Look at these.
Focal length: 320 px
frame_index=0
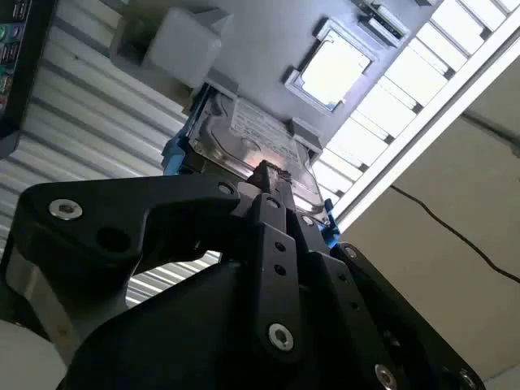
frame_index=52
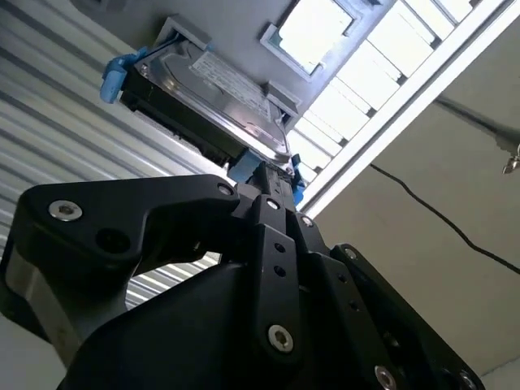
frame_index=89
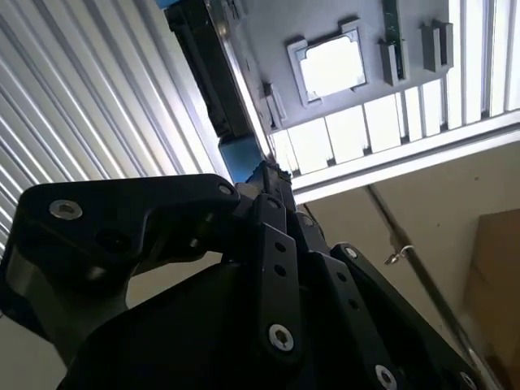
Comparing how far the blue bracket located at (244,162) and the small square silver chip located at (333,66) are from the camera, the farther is the small square silver chip.
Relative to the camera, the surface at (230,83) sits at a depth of 15 cm.
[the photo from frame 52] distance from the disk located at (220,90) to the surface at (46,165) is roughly 26 cm
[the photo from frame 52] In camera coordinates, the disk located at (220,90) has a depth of 19 cm.
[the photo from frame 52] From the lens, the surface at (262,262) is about 8 cm away.
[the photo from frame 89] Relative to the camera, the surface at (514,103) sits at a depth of 31 cm.
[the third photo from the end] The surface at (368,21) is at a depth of 25 cm.
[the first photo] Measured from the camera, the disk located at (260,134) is 24 cm away.
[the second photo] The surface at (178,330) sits 6 cm from the camera.
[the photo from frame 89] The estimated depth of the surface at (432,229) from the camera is 110 cm.
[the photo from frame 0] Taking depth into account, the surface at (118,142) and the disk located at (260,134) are 17 cm apart.
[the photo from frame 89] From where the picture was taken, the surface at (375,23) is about 27 cm away.
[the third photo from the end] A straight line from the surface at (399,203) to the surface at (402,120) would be 92 cm long.
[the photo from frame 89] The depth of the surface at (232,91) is 15 cm.
